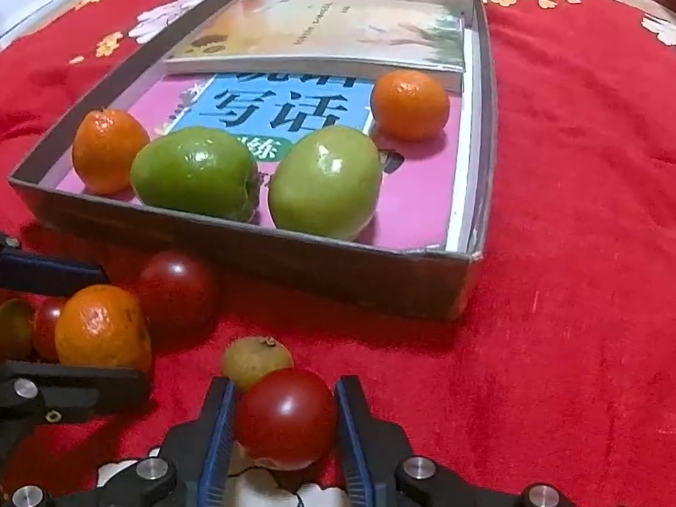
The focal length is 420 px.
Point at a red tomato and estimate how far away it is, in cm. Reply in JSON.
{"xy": [286, 417], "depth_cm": 10.6}
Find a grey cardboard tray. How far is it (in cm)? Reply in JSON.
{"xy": [430, 281], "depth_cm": 12.7}
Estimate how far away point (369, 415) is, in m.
0.099
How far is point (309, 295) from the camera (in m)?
0.157
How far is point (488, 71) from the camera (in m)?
0.180
